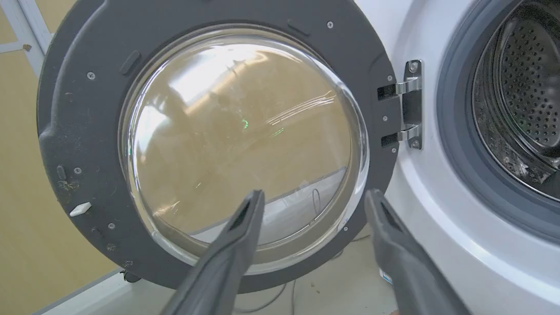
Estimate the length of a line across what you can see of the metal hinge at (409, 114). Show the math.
Real size ~ 13.7 cm
Edges: (409, 61), (409, 146)
Size in the image = 146 - 61 = 85 px
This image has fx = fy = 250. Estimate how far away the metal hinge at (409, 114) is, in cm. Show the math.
Distance = focal length * real size / size in the image = 250 * 13.7 / 85 = 40.3 cm
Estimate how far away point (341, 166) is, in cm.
35.5
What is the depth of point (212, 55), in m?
0.28
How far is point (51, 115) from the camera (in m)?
0.25
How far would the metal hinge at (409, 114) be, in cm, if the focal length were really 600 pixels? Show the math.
Distance = focal length * real size / size in the image = 600 * 13.7 / 85 = 96.7 cm
